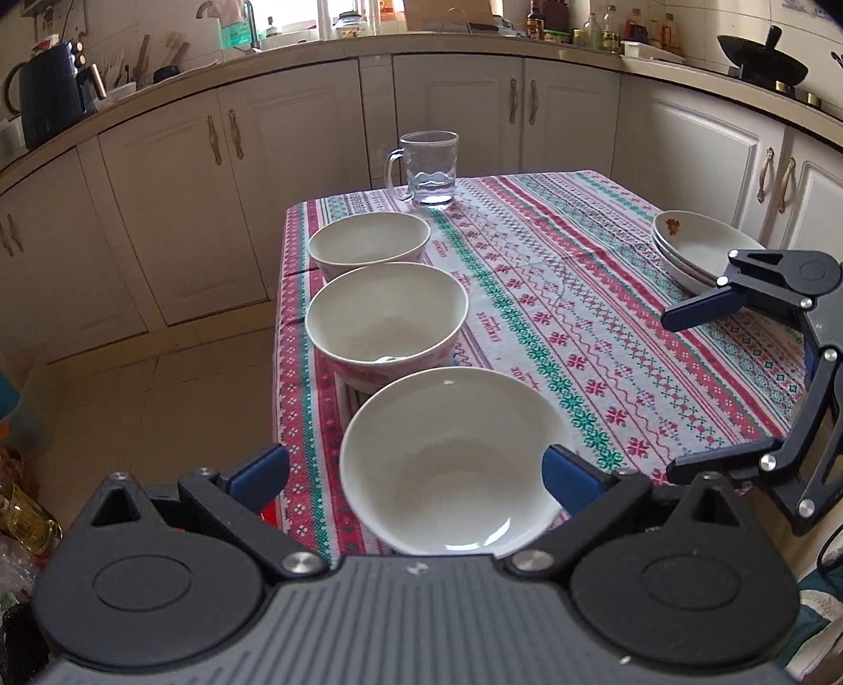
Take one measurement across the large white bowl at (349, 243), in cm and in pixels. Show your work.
True size ≈ 11.1 cm
Edges: (310, 255), (429, 228)
Size in the image = √((429 - 310)² + (255 - 228)²) = 122 px
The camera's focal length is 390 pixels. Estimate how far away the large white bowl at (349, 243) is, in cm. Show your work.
Depth = focal length · true size / size in the image = 390 · 11.1 / 122 = 35.5 cm
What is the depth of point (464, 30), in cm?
106.7
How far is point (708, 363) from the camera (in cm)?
26.6
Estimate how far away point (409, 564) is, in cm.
5.6
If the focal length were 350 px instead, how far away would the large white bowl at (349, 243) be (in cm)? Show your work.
Depth = focal length · true size / size in the image = 350 · 11.1 / 122 = 31.8 cm
